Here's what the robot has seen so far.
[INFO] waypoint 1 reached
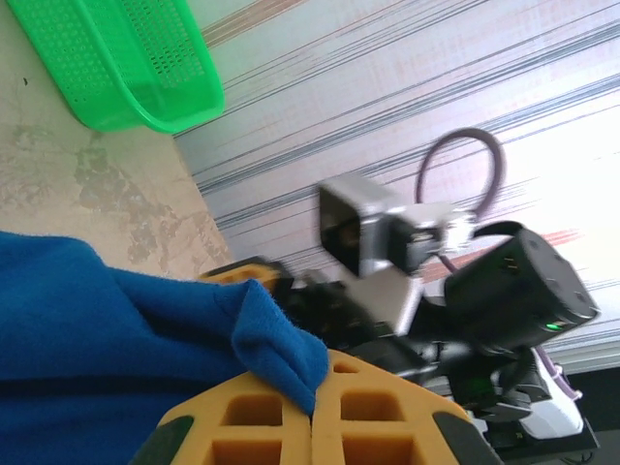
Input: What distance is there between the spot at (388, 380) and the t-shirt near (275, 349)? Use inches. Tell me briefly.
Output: About 0.9 inches, straight-line.
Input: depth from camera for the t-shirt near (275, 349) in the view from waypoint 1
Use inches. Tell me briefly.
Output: Roughly 2.8 inches.
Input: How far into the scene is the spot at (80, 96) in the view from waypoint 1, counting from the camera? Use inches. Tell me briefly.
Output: Approximately 15.9 inches.
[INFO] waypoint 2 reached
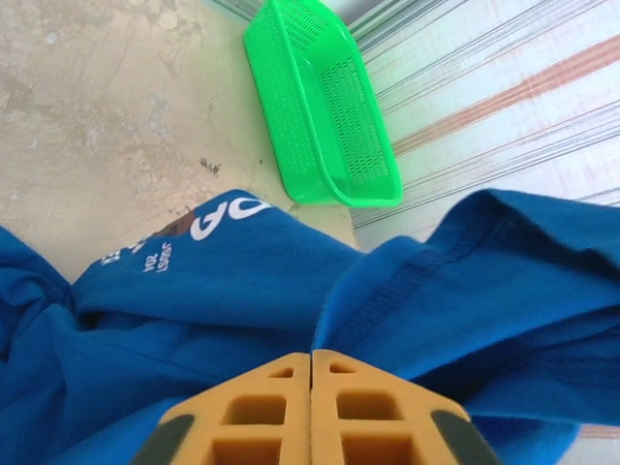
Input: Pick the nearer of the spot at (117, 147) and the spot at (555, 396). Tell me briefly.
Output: Going with the spot at (555, 396).
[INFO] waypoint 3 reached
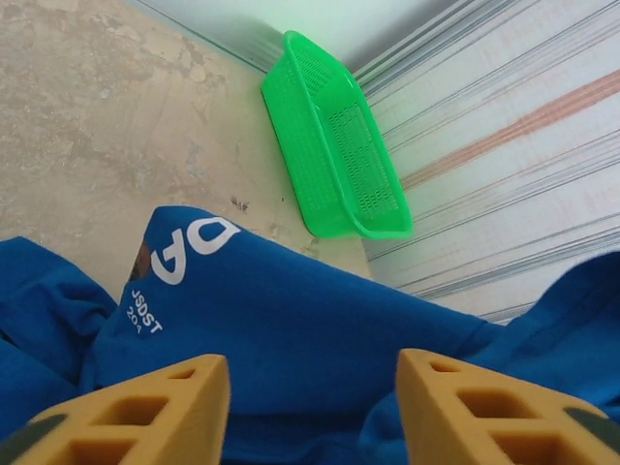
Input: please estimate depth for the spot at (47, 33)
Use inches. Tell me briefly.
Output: Roughly 14.6 inches.
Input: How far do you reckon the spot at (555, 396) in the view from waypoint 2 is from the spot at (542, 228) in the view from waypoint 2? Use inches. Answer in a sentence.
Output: I get 1.8 inches.
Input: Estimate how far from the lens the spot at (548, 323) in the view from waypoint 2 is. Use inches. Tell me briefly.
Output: 3.8 inches, roughly.
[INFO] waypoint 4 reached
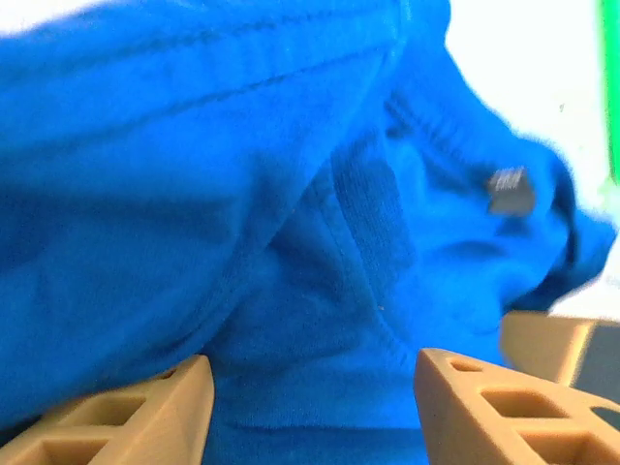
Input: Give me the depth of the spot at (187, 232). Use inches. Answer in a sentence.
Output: The spot at (187, 232) sits about 3.2 inches away.
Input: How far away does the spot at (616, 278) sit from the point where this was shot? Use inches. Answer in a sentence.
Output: Its depth is about 16.0 inches.
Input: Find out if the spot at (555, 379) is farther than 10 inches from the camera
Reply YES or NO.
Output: NO.
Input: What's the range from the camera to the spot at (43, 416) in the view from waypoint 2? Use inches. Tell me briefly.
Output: 8.9 inches.
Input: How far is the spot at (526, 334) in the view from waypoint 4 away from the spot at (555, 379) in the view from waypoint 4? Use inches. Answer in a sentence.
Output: I'd say 0.8 inches.
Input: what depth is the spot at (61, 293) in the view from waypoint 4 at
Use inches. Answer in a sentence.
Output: The depth is 2.7 inches.
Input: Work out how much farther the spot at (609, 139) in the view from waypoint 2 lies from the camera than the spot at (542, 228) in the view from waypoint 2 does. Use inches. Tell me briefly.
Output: About 17.1 inches.
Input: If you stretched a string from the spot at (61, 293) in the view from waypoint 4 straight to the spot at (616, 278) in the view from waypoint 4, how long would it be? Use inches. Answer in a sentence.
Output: I get 20.2 inches.
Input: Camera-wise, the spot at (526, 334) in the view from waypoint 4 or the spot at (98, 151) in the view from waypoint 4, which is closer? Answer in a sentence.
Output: That would be the spot at (98, 151) in the view from waypoint 4.
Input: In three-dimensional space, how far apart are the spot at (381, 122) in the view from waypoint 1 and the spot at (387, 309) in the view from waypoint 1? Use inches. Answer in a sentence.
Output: I get 19.3 inches.
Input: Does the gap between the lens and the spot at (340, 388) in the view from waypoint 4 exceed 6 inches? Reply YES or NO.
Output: NO.
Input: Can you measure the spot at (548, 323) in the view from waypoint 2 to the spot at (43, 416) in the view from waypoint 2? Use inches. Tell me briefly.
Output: Looks like 10.6 inches.
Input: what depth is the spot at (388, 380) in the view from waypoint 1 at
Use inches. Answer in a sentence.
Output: I'd estimate 2.9 inches.
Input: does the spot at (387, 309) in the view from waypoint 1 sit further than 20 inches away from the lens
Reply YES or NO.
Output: NO.
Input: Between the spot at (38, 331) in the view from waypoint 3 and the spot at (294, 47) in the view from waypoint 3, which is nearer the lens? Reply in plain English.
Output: The spot at (38, 331) in the view from waypoint 3, by the look of it.
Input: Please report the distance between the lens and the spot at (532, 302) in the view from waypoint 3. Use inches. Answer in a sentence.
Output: I'd estimate 25.2 inches.
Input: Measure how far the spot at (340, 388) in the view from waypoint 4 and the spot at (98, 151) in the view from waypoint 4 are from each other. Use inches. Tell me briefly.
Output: Just about 3.1 inches.
